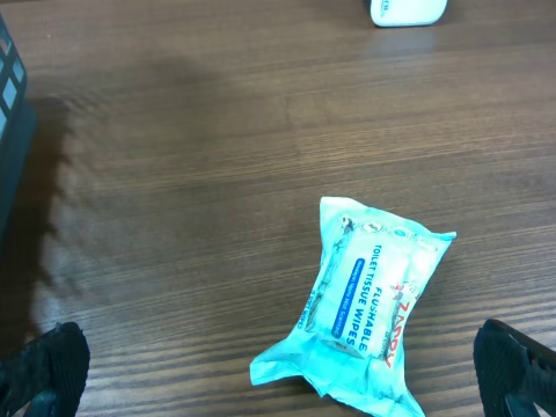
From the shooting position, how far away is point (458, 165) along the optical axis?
29.7cm

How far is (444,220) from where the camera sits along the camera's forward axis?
26.3cm

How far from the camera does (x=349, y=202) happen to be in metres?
0.24

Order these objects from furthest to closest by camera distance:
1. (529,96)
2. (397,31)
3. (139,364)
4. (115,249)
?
(397,31), (529,96), (115,249), (139,364)

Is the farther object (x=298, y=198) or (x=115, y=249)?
(x=298, y=198)

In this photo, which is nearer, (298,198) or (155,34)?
(298,198)

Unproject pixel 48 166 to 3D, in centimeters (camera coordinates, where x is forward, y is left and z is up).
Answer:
(30.9, 18.8, 3.5)

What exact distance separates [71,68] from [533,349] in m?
0.46

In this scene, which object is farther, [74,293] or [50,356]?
[74,293]

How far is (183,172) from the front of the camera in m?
0.30

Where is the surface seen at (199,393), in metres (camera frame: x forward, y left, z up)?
(0.198, 0.041, -0.098)

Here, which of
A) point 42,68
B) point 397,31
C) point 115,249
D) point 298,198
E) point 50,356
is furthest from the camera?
point 397,31

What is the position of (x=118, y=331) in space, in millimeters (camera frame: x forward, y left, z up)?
(220, 93, -72)

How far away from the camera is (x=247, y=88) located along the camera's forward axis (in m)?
0.37

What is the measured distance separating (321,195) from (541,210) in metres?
0.16

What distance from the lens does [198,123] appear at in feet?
1.11

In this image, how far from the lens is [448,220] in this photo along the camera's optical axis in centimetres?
26.3

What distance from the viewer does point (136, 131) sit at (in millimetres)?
334

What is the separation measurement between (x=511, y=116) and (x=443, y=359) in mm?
244

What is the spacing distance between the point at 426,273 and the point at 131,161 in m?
0.24

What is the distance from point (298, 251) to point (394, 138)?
14.1cm

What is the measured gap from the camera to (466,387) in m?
0.20

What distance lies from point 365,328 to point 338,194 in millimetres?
128
